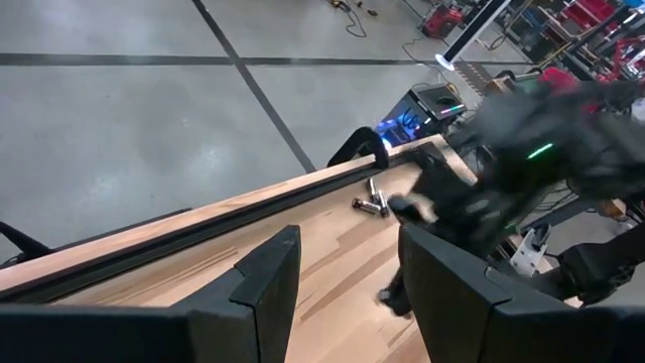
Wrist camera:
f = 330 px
the surface at (74,214) depth estimate: 111.8 cm
less depth (the surface at (288,307) vs the surface at (568,148)): the surface at (288,307)
lens-to-surface at (415,314) distance: 9.3 cm
d_depth(the surface at (222,194), the surface at (335,255)): 98.0 cm
distance from the surface at (415,314) to the surface at (288,307): 3.6 cm
